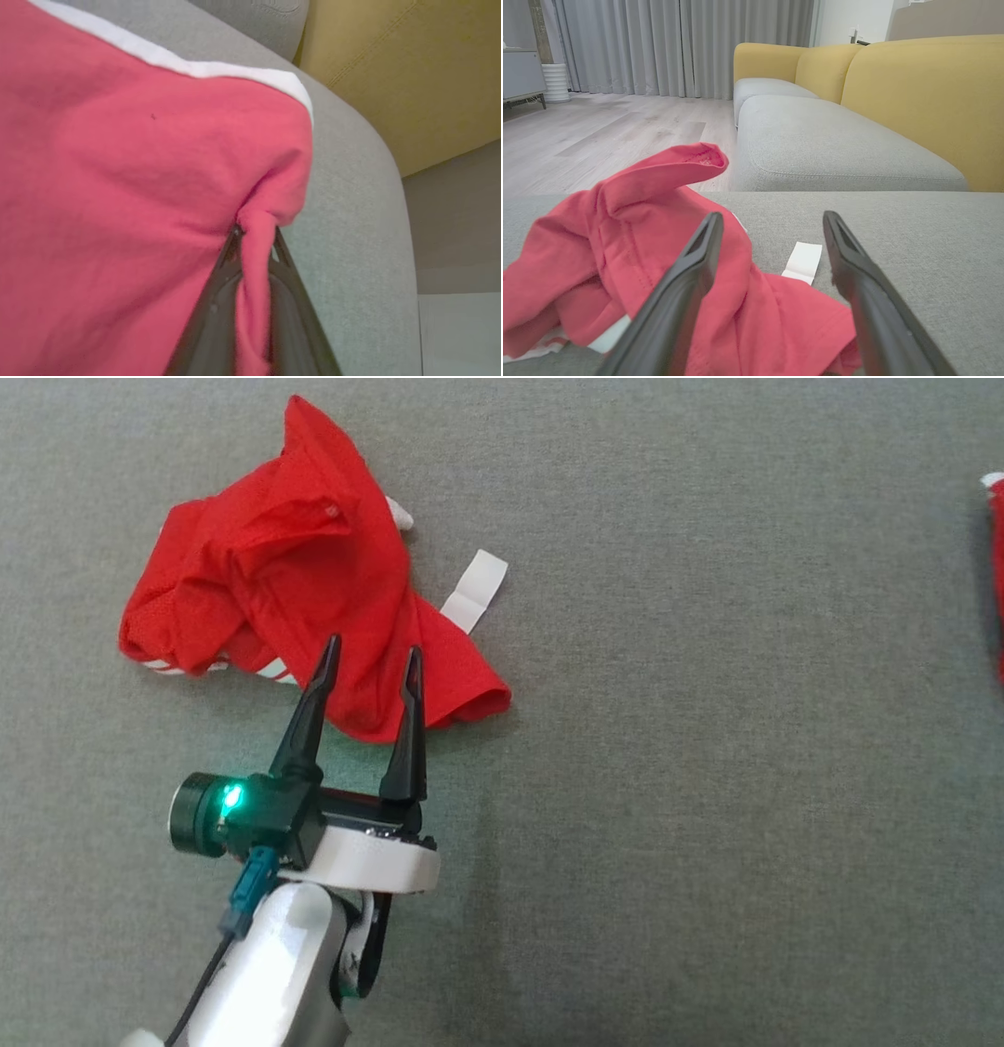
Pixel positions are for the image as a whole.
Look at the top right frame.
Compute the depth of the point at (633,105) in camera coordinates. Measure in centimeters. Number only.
275.7
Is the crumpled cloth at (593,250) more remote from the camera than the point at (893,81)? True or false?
false
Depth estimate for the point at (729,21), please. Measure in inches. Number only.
122.3
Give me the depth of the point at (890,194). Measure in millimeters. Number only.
377
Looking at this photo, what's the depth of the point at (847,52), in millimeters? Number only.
1492
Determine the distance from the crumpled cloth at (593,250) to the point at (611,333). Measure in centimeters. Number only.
4.5
